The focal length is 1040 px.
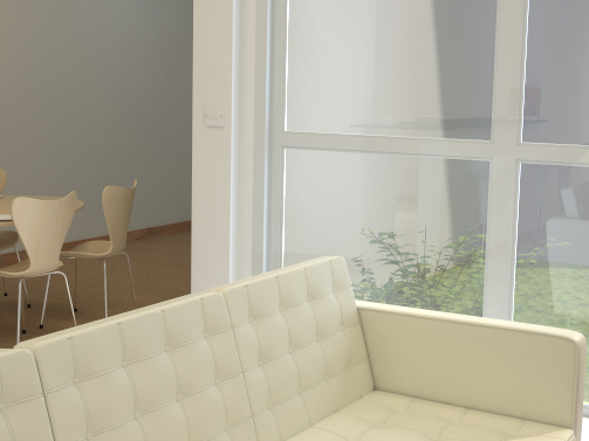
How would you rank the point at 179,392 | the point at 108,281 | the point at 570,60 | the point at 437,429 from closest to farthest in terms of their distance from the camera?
the point at 179,392
the point at 437,429
the point at 570,60
the point at 108,281

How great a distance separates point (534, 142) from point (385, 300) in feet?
3.70

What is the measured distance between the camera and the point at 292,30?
548 centimetres

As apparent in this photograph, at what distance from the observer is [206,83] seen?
559 centimetres

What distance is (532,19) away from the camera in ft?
15.9

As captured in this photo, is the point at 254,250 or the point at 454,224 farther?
the point at 254,250

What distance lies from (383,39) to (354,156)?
2.02 feet

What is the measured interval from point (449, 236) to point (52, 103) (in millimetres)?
4724

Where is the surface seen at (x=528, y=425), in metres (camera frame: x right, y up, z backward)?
(0.77, -0.67, -3.40)

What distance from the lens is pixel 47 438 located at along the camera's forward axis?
236 centimetres

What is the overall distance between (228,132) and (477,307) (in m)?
1.60

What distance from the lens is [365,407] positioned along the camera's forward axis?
350 centimetres

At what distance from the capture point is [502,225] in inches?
197

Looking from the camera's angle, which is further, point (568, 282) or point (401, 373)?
point (568, 282)

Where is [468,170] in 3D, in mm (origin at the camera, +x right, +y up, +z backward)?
(854, 246, -5068)

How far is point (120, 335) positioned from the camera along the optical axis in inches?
104

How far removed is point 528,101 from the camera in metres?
4.88

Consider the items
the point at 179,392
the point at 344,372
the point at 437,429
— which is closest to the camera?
the point at 179,392

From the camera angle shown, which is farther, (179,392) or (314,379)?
(314,379)

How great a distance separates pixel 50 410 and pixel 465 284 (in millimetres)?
3099

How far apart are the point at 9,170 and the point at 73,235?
0.98 meters

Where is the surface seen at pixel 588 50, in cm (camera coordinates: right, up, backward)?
(134, 77, -472)

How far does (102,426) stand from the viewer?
8.26 feet
